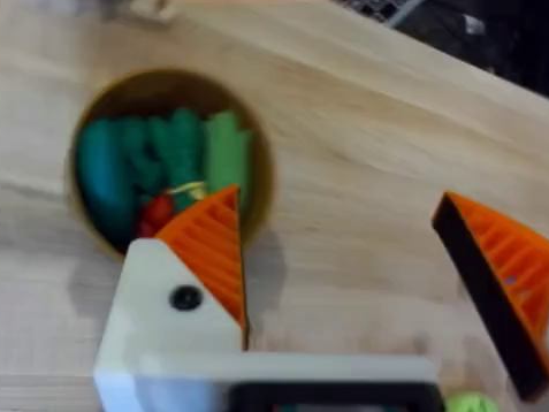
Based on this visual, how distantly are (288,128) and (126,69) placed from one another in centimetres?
17.4

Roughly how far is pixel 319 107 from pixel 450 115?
0.709 ft

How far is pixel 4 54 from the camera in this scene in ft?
1.063

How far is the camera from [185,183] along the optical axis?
302mm

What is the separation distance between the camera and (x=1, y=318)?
287 millimetres

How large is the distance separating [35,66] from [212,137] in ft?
0.548

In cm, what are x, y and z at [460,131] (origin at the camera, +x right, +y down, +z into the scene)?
(24.9, -10.0, 59.1)

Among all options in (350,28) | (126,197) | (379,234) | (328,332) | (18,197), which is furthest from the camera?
(350,28)

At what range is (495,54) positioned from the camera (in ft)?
7.015

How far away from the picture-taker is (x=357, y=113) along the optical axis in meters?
0.506

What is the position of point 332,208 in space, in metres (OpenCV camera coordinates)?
(0.061, 0.003, 0.455)

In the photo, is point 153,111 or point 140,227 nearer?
point 140,227

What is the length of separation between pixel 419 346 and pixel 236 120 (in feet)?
1.042

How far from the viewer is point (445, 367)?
1.560 ft

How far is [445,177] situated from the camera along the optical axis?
554 mm

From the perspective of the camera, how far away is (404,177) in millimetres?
519

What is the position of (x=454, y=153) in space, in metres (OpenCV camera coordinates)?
(0.233, -0.068, 0.573)

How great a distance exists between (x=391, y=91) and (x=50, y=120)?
1.313 feet

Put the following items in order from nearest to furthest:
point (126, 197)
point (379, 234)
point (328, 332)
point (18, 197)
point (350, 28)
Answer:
point (126, 197) < point (18, 197) < point (328, 332) < point (379, 234) < point (350, 28)

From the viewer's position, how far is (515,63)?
7.190 ft

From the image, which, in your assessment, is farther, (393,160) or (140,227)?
(393,160)

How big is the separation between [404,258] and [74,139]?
1.208ft

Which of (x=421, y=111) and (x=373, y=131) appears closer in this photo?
(x=373, y=131)
